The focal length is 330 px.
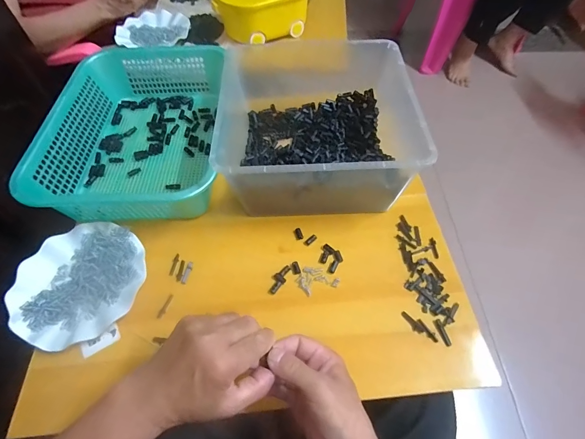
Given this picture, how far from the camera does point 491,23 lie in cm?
131.0

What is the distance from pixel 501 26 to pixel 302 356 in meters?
1.75

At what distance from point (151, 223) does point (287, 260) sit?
0.23 meters

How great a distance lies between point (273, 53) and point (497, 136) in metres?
1.27

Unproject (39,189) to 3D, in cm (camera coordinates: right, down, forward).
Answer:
(-38.8, -4.7, 50.6)

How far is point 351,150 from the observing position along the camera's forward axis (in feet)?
1.99

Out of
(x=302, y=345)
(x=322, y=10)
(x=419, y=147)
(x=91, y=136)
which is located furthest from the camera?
(x=322, y=10)

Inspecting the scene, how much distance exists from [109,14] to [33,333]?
80.2cm

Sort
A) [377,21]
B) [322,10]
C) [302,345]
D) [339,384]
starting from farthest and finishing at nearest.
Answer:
[377,21] → [322,10] → [302,345] → [339,384]

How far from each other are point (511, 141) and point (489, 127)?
0.12m

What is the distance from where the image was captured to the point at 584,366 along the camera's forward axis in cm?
114.8

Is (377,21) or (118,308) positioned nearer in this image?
(118,308)

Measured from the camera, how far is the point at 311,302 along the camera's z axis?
46.9 centimetres

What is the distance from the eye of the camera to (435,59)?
59.93 inches

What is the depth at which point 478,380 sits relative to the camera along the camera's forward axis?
40.6 centimetres

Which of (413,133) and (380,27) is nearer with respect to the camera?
(413,133)

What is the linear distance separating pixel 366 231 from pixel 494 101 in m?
1.40

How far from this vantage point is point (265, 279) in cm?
48.9

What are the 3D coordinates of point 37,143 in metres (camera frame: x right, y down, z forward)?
(-0.401, -0.120, 0.520)

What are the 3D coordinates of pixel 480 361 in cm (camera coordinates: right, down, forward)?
(23.7, 17.9, 41.7)

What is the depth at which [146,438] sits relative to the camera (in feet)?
0.93

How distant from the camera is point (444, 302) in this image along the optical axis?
461 millimetres

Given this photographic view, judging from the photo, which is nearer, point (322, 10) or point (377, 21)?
point (322, 10)
